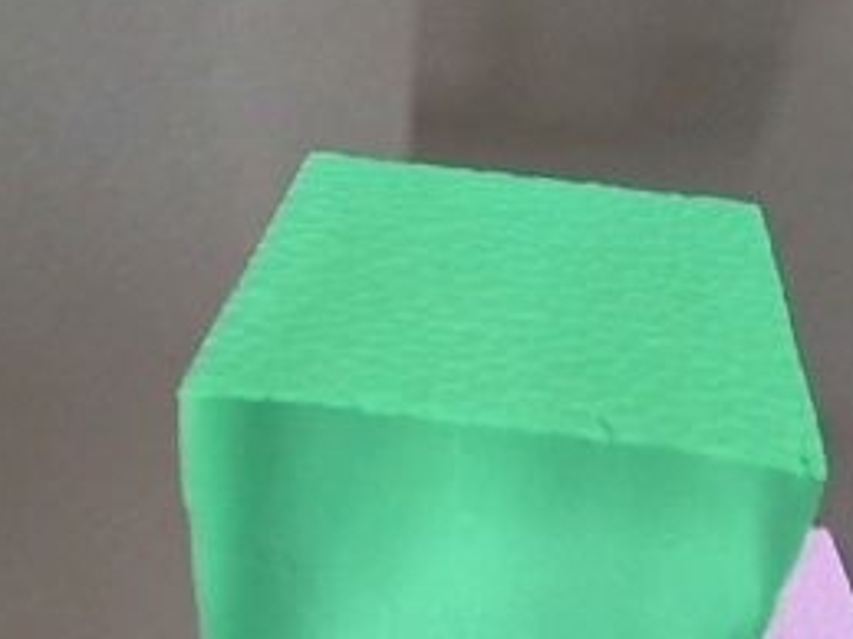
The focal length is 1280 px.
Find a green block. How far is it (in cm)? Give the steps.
Position in the image: (505, 452)
Opposite edges: (188, 510), (792, 563)
Span in pixels = sqrt((792 - 188)**2 + (563 - 510)**2) = 606 px
Physical span ~ 5.6 cm
Depth = focal length * physical span / span in pixels = 1280 * 5.6 / 606 = 11.8 cm
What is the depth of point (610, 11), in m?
0.22
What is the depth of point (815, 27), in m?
0.22
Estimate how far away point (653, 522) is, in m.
0.12
